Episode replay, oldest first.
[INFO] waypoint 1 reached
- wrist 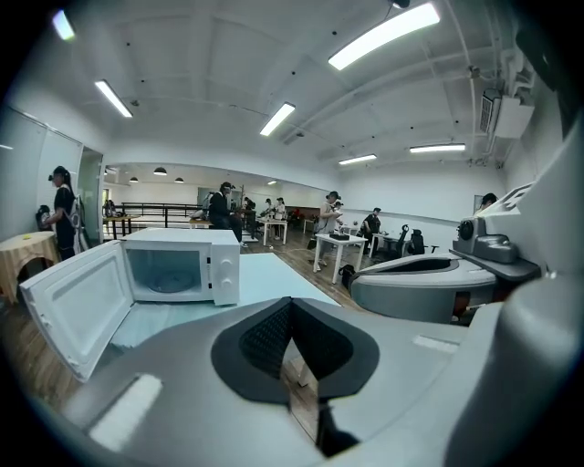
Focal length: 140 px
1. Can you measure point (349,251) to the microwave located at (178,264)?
4.00 m
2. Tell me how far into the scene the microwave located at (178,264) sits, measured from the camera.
0.55 m
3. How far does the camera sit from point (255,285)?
0.65 m
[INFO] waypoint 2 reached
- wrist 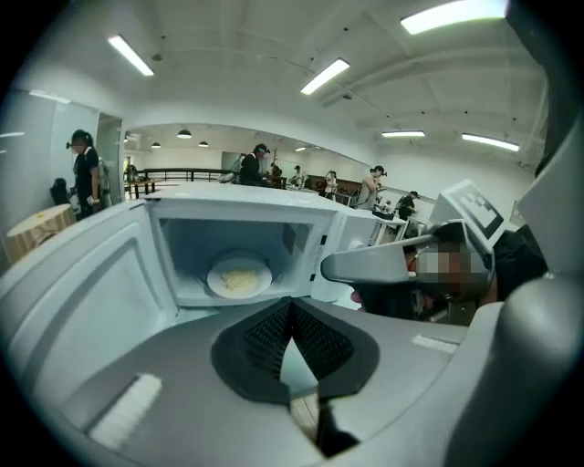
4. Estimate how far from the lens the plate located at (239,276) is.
0.30 m
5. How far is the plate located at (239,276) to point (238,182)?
2.62 m
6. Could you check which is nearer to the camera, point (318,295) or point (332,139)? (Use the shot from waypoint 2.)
Point (318,295)
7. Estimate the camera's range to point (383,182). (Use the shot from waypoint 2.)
4.29 m
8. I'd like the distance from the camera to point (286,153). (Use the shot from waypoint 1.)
4.15 m
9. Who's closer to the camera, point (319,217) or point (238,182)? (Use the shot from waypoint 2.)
Point (319,217)
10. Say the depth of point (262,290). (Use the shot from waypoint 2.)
0.28 m
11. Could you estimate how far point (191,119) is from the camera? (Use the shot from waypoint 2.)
2.24 m
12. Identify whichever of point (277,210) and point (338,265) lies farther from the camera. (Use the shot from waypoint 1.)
Point (277,210)
